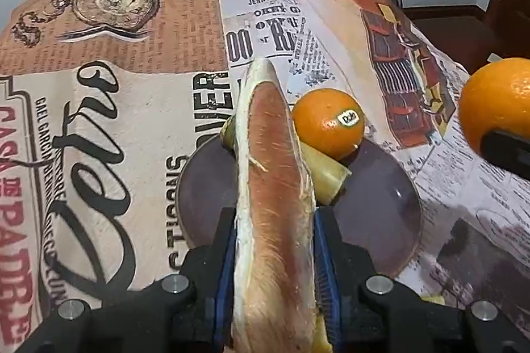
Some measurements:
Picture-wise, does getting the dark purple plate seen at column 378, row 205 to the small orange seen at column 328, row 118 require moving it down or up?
Up.
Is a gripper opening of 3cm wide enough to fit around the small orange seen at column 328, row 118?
No.
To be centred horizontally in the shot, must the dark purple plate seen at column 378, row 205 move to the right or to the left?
Left.
